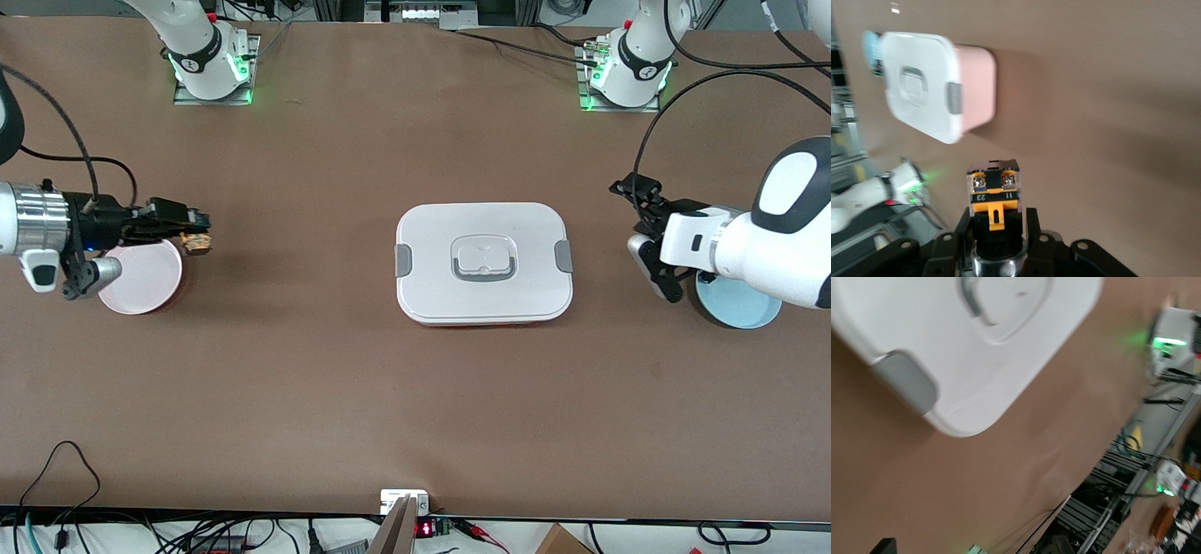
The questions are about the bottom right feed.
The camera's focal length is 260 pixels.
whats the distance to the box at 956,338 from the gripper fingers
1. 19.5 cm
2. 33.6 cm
1
